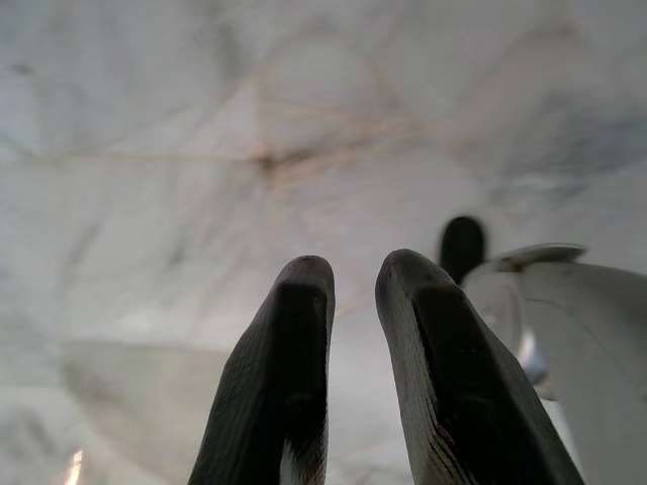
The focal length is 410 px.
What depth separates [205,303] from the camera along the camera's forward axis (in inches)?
28.34

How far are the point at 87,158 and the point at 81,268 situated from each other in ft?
0.703

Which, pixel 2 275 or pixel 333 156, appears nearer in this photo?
pixel 333 156

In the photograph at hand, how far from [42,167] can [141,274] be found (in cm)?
30.5

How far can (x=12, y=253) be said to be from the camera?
0.814m

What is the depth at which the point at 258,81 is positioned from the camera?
0.702 meters

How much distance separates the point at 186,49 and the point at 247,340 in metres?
0.820

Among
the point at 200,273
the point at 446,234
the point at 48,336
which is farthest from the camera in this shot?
the point at 48,336

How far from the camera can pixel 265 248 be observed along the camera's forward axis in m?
0.684

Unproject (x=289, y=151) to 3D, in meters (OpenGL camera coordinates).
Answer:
(-0.060, 0.150, -0.672)

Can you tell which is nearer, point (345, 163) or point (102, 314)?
point (345, 163)

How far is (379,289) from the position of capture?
10.0cm

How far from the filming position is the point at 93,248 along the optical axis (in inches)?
30.90

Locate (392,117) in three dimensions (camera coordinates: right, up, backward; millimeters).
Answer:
(105, 197, -646)

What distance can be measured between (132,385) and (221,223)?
1.187 feet

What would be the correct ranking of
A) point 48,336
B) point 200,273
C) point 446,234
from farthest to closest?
point 48,336 > point 200,273 > point 446,234

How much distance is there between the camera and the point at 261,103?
27.30 inches

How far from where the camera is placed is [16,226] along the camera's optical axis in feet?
2.667

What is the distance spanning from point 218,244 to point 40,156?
43.0 cm

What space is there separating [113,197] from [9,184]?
0.759ft

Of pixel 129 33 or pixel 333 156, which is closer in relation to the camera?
pixel 333 156

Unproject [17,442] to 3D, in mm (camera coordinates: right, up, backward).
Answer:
(-613, -396, -817)

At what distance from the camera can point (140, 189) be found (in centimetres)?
76.8
